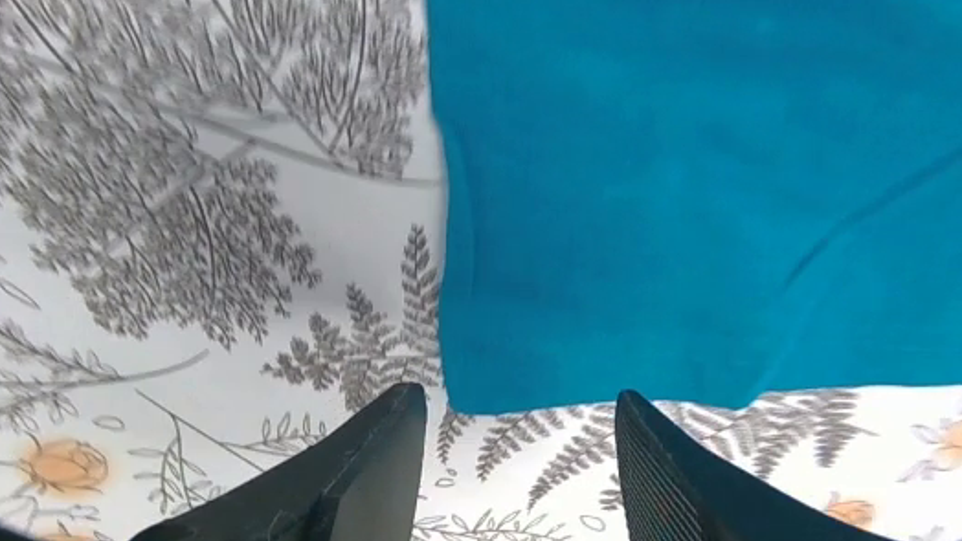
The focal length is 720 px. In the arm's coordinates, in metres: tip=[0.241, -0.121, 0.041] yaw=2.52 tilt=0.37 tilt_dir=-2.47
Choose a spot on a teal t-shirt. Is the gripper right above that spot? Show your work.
Teal t-shirt: at (781, 127)
Going straight down, the gripper lands at: (503, 338)
Gap right in the picture ≈ 0.055 m
Gap up in the picture ≈ 0.052 m
Picture right, in the arm's axes = (cos(yaw), sin(yaw)) = (cos(2.52), sin(2.52)) = (-0.813, 0.582)
Picture up, in the arm's axes = (-sin(yaw), cos(yaw)) = (-0.582, -0.813)
Move = gap right · picture right + gap up · picture up = 0.055 · (-0.813, 0.582) + 0.052 · (-0.582, -0.813) = (-0.075, -0.010) m
Goal = tip + move = (0.241, -0.121) + (-0.075, -0.010) = (0.166, -0.131) m
Length of the move = √((-0.075)² + (-0.010)²) = 0.076 m
Lined up (within 0.02 m)? 0.076 ≥ 0.02, so no
